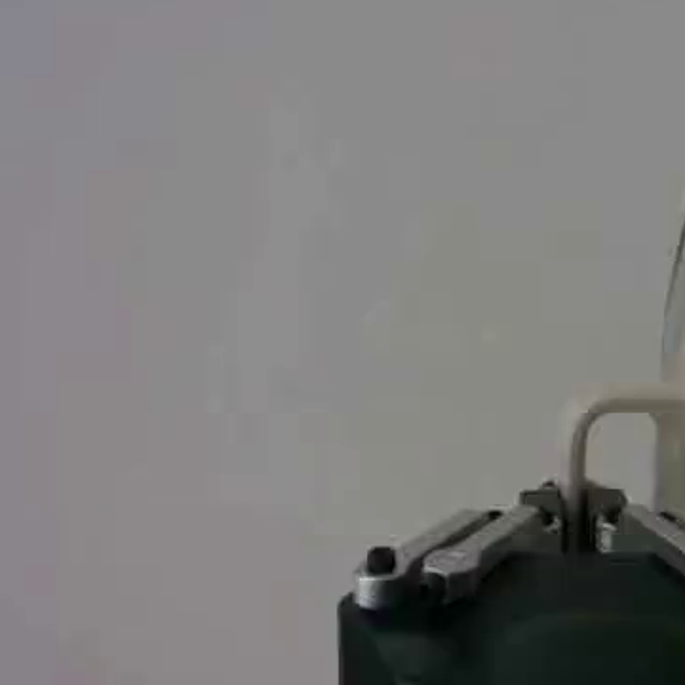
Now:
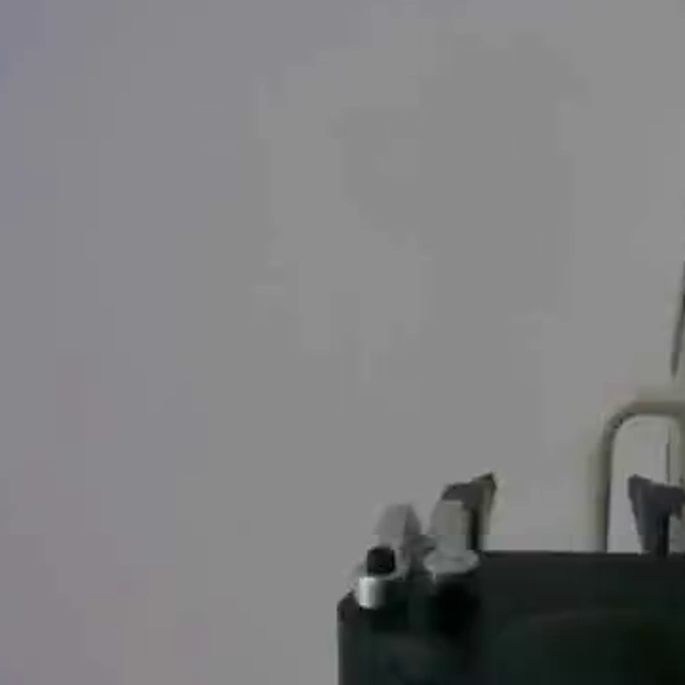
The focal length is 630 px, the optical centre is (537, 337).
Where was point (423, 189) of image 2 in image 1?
[516, 106]
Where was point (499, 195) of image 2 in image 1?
[594, 118]
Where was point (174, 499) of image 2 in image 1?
[237, 404]
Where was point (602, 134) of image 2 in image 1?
out of view
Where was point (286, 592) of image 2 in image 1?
[340, 509]
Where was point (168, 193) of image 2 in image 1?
[258, 92]
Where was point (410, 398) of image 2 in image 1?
[483, 321]
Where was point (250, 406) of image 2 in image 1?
[321, 316]
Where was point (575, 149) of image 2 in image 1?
[676, 77]
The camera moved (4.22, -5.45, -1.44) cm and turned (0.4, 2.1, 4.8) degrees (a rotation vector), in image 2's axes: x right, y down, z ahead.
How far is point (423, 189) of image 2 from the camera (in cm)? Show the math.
Match in image 1: (516, 106)
Lens distortion: small
Corrected for the turn = (516, 106) rotated by (-0.4, -2.1, -4.8) degrees = (474, 114)
Disparity in y = 114 − 189 = -75 px
Pixels from centre = 114 − 337 = -223 px
Depth = (focal length × move down − pixels from centre × move ahead) / disparity = (630 × (-5.45) − (-223) × (-1.44)) / (-75) = (-3433.5 − 321.12) / (-75) = -3754.62 / (-75) = 50.1 cm
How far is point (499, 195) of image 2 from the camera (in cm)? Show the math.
Match in image 1: (594, 118)
Lens distortion: small
Corrected for the turn = (594, 118) rotated by (-0.4, -2.1, -4.8) degrees = (552, 120)
Disparity in y = 120 − 195 = -75 px
Pixels from centre = 120 − 337 = -217 px
Depth = (focal length × move down − pixels from centre × move ahead) / disparity = (630 × (-5.45) − (-217) × (-1.44)) / (-75) = (-3433.5 − 312.48) / (-75) = -3745.98 / (-75) = 49.9 cm
